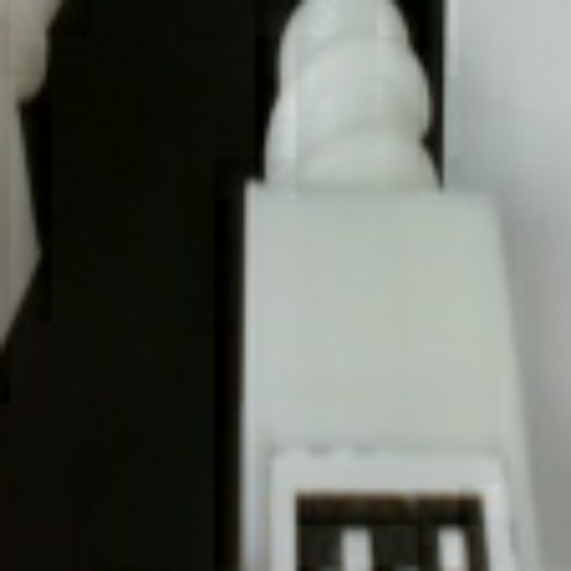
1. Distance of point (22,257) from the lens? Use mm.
119
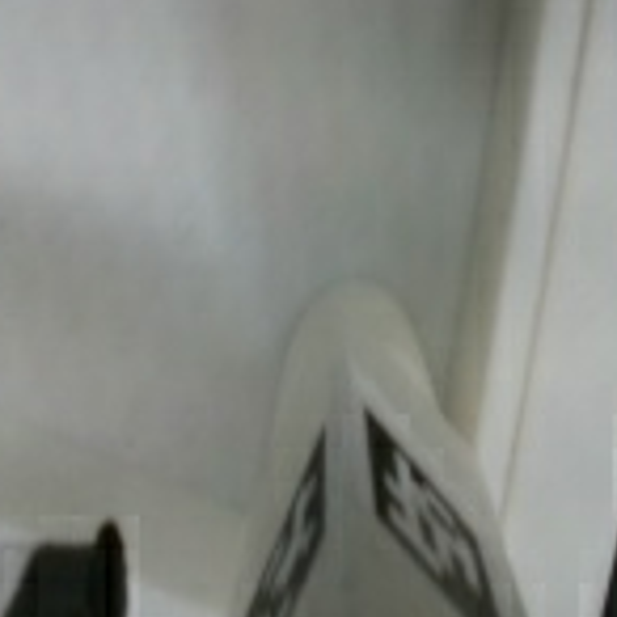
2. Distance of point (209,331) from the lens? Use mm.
148
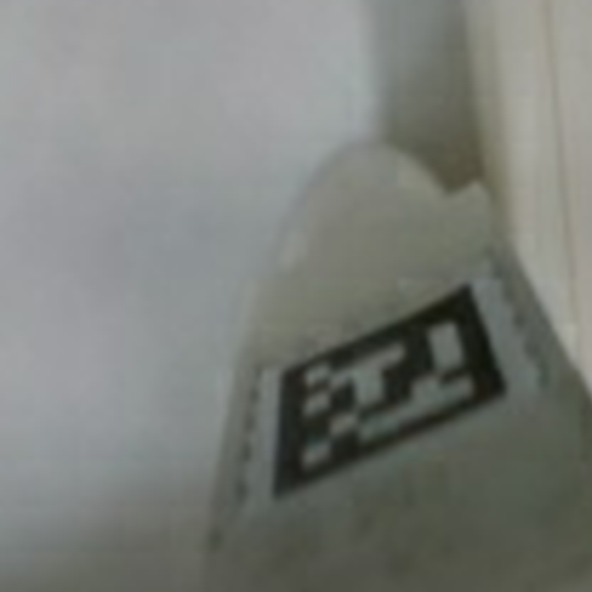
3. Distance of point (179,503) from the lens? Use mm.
150
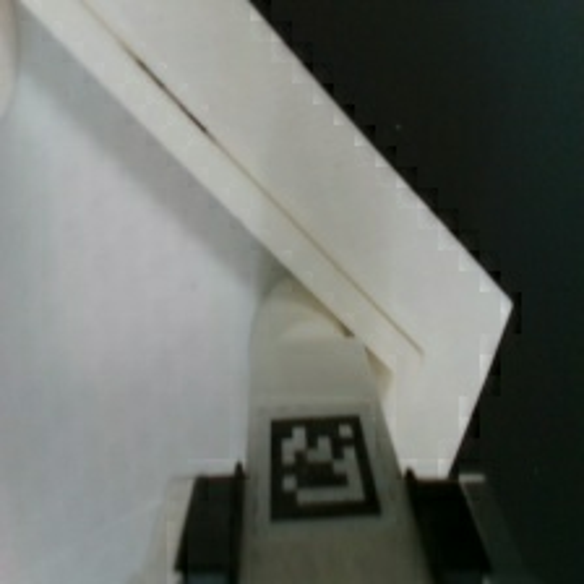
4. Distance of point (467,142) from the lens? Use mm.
143
